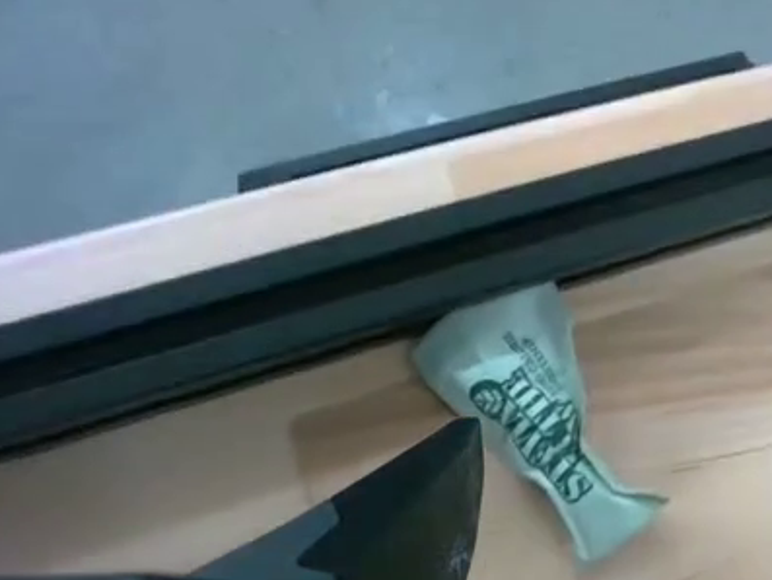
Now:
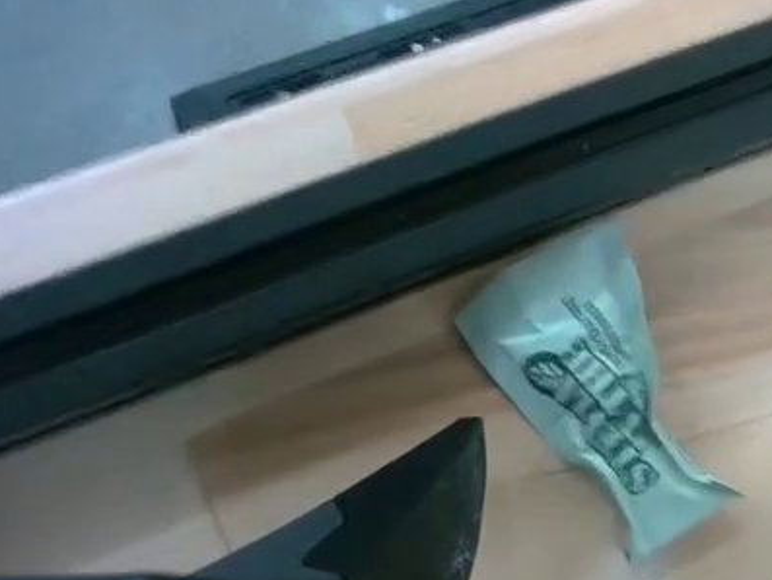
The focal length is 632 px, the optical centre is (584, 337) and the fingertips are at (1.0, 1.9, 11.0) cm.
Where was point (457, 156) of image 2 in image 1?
[520, 204]
